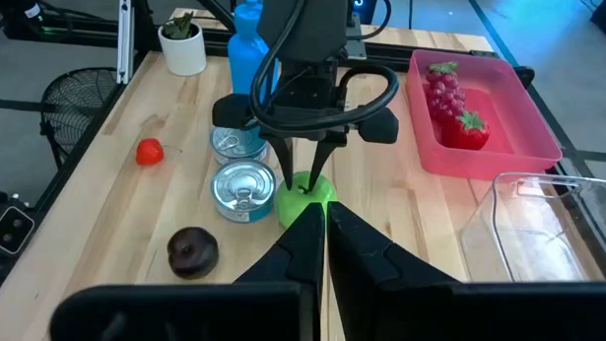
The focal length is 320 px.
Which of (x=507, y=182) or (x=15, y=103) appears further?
(x=15, y=103)

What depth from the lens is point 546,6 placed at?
2.970 metres

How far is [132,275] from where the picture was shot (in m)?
0.369

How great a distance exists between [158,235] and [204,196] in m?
0.076

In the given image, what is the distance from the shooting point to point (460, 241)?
1.405 ft

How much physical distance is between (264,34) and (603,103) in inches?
107.52

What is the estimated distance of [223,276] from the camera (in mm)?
376

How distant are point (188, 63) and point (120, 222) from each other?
32.0 centimetres

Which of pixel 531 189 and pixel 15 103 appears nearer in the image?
pixel 531 189

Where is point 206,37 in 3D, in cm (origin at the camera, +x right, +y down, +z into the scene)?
(-20.4, -28.0, 66.7)

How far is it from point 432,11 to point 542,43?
0.906m

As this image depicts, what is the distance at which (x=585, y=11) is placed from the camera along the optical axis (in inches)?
115.90

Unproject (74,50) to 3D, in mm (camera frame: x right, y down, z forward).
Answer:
(-1480, -775, 2028)

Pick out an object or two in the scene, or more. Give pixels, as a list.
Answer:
- apple [304,199]

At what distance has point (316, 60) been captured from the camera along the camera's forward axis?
0.233 meters

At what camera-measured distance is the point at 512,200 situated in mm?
479

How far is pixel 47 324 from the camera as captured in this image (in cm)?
33.1

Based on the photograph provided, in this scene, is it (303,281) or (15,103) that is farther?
(15,103)
